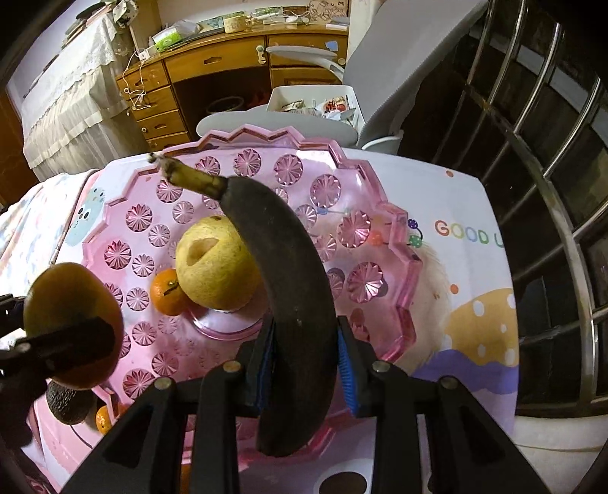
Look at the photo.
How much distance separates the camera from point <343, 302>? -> Approx. 162 millimeters.
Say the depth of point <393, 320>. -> Approx. 123 millimeters.
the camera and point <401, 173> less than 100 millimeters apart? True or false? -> False.
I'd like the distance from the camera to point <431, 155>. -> Approx. 628 millimeters.
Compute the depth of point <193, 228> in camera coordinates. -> Approx. 161 millimeters.
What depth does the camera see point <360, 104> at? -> Approx. 472 millimeters.
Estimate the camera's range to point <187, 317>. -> Approx. 186 millimeters.
